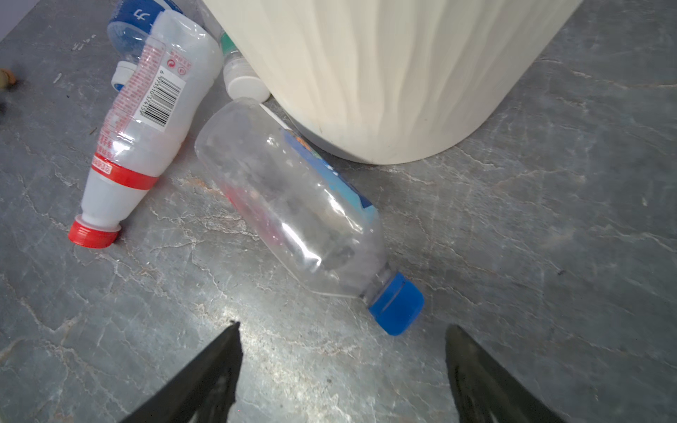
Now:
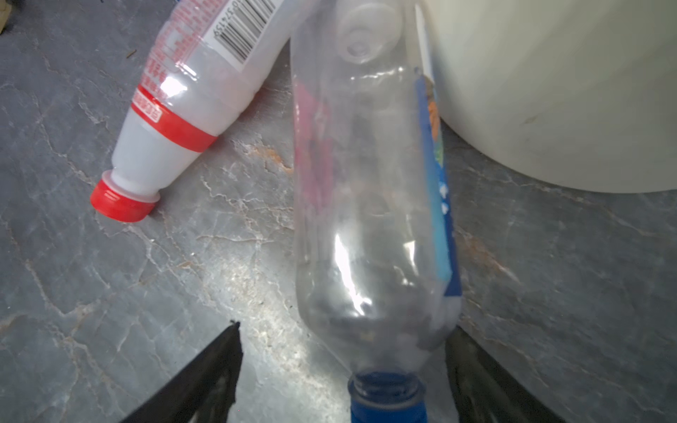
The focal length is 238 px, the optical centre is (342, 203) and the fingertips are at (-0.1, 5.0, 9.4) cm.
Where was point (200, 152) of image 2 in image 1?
[147, 189]
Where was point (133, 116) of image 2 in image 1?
[93, 173]
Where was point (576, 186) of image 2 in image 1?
[383, 162]
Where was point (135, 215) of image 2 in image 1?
[103, 242]
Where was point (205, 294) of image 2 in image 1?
[159, 289]
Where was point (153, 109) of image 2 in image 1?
[106, 166]
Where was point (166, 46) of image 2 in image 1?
[109, 125]
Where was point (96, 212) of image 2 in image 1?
[73, 249]
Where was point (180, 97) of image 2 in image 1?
[123, 154]
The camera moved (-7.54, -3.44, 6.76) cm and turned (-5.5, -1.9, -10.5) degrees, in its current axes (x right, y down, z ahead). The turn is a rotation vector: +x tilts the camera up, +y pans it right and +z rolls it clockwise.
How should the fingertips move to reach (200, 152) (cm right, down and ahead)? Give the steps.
Match in image 1: (147, 189)
Lens distortion: small
Without the rotation = (147, 189) rotated by (5.5, 1.9, 10.5) degrees = (164, 132)
Disparity in x = 164 - 200 = -36 px
Pixels from centre = 164 - 342 = -178 px
Depth = (focal length × move right - pixels from centre × move ahead) / disparity = (238 × (-7.54) - (-178) × 6.76) / (-36) = (-1794.52 - (-1203.28)) / (-36) = -591.24 / (-36) = 16.4 cm
Right of the camera ≈ -9.8 cm
Down from the camera ≈ -3.3 cm
From the fingertips = (right, down, depth) - fingertips = (-9.8, -3.3, 16.4) - (-0.1, 5.0, 9.4) = (-9.7, -8.3, 7.0) cm
Between the fingers? no
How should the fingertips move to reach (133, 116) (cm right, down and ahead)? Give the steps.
Match in image 1: (93, 173)
Lens distortion: small
Without the rotation = (93, 173) rotated by (5.5, 1.9, 10.5) degrees = (114, 107)
Disparity in x = 114 - 133 = -19 px
Pixels from centre = 114 - 342 = -228 px
Depth = (focal length × move right - pixels from centre × move ahead) / disparity = (238 × (-7.54) - (-228) × 6.76) / (-19) = (-1794.52 - (-1541.28)) / (-19) = -253.24 / (-19) = 13.3 cm
Right of the camera ≈ -11.8 cm
Down from the camera ≈ -4.5 cm
From the fingertips = (right, down, depth) - fingertips = (-11.8, -4.5, 13.3) - (-0.1, 5.0, 9.4) = (-11.7, -9.5, 3.9) cm
Between the fingers? no
